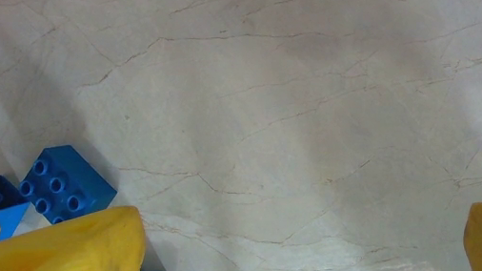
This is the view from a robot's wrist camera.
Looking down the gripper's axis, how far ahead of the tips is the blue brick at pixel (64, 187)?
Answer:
Roughly 3.9 inches.
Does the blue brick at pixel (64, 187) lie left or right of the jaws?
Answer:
Left, I think.
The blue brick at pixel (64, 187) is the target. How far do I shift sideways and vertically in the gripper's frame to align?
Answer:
The gripper should go 5.4 inches left and 3.0 inches down.
